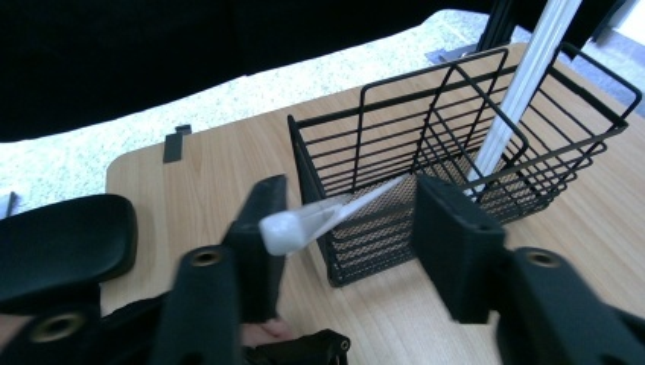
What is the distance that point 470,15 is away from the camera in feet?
5.526

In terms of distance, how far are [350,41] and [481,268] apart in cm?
133.8

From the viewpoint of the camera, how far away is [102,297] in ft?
0.945

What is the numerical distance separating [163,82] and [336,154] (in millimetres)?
945

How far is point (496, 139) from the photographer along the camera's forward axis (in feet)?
0.813

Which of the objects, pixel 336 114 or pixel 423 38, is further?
pixel 423 38

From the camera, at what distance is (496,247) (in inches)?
2.80

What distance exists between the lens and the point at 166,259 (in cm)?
30.7

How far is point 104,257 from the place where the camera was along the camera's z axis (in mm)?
282

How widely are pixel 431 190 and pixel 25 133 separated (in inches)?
52.86

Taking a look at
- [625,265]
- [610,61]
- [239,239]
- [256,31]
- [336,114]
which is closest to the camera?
[239,239]

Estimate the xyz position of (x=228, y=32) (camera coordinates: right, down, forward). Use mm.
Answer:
(-300, -482, 1063)

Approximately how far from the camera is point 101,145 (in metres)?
1.324

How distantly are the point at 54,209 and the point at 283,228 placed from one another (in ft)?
1.124

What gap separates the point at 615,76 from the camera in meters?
0.206

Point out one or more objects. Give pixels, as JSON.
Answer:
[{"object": "white utensil", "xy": [305, 224]}]

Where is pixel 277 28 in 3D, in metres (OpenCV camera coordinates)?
(-0.148, -0.518, 1.109)

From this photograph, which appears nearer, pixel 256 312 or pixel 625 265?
pixel 256 312
